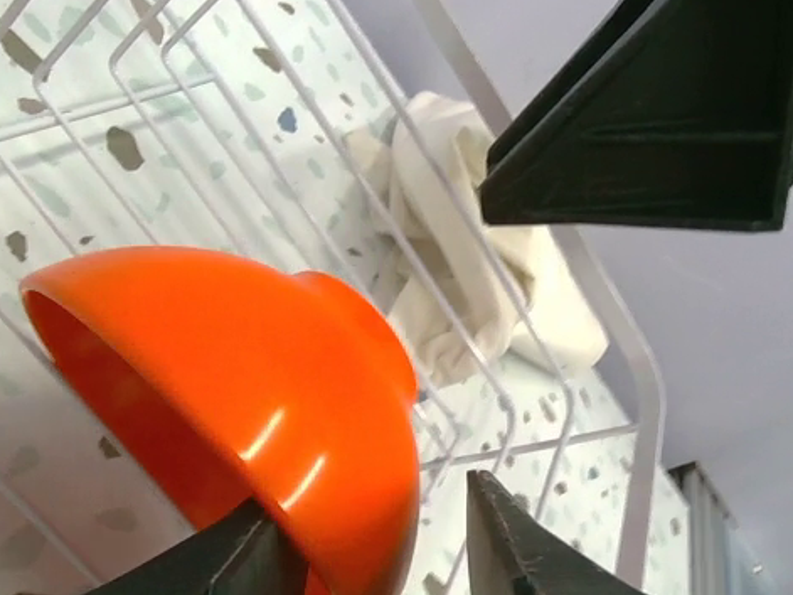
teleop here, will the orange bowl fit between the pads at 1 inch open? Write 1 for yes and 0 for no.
0
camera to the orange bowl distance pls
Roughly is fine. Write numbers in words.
Four inches.
